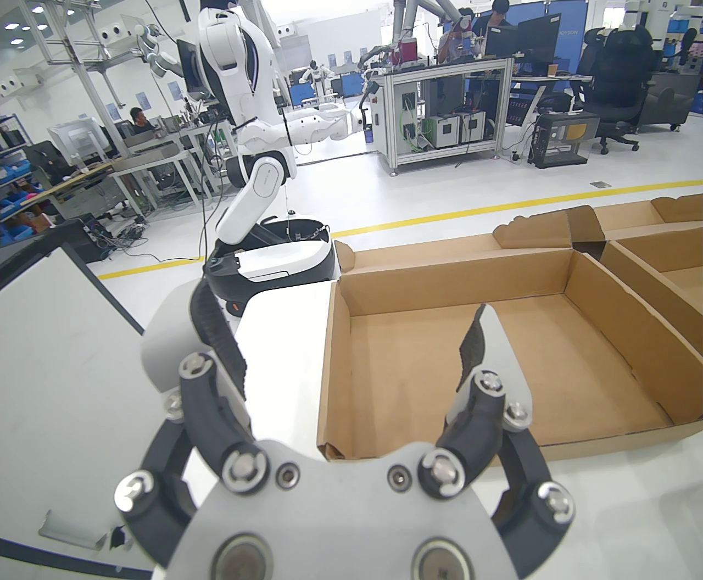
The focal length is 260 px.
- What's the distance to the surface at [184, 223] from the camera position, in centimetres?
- 278.1 cm
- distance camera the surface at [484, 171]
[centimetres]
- 251.0 cm
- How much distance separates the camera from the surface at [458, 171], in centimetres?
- 259.1 cm
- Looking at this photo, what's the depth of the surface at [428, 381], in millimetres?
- 287 mm
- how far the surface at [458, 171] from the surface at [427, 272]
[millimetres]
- 2749 mm
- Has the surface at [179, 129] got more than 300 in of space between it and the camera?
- no
